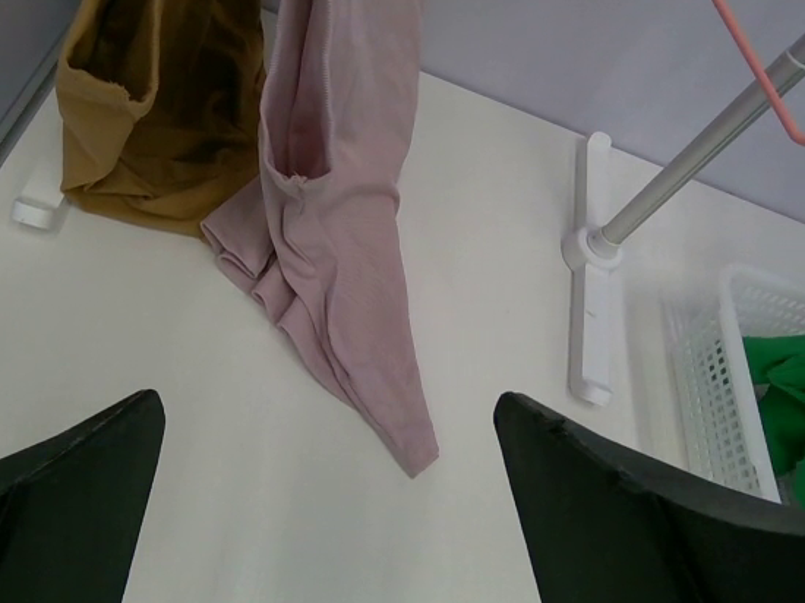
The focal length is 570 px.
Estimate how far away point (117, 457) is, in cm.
12.1
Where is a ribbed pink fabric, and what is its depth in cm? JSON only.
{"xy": [305, 239], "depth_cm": 44.8}
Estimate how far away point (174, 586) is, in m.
0.369
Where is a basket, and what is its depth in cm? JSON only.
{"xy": [757, 305], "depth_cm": 54.8}
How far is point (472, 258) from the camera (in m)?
0.572
